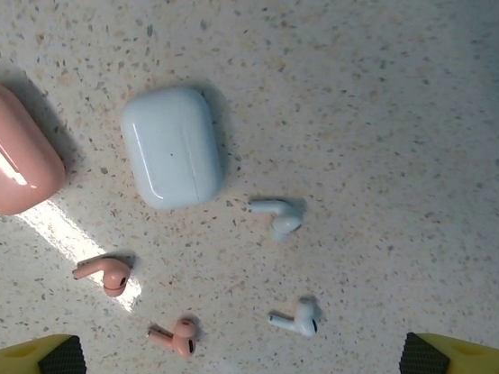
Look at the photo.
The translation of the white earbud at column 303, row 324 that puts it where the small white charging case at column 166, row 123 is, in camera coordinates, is 7.6 centimetres to the left, 11.3 centimetres up and 5.5 centimetres back.
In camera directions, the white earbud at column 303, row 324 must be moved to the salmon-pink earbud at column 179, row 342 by 7.8 centimetres to the left, 0.9 centimetres down and 0.6 centimetres back.
